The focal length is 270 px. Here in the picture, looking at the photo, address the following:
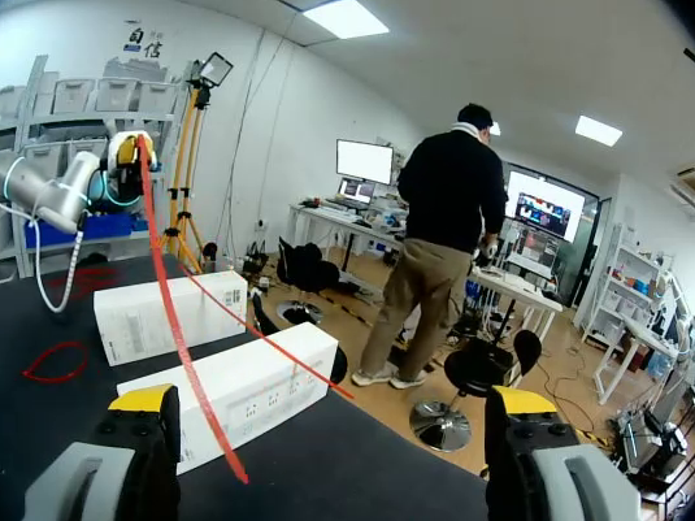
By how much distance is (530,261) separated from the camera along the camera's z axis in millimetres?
1708

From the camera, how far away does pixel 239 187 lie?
2.644 metres

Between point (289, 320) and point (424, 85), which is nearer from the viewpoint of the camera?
point (289, 320)

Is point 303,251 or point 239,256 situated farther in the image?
point 239,256

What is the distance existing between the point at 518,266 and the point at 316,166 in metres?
2.664

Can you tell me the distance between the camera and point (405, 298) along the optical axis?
1.310 meters

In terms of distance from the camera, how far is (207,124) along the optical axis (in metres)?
2.095

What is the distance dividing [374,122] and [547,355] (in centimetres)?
401.1

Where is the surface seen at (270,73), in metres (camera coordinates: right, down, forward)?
(-0.796, -2.049, 2.389)

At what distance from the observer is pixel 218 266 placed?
82.50 inches

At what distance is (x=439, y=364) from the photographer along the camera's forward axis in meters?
1.843

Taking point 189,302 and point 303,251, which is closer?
point 189,302

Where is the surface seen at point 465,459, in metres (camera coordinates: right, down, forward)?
(0.622, 0.996, 1.026)

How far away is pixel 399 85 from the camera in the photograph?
3.282 metres

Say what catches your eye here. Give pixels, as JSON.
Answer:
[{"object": "red tape", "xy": [177, 329]}]

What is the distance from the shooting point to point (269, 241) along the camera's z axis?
126.20 inches

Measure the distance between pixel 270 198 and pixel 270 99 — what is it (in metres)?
1.150

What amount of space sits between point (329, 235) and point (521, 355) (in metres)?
3.050
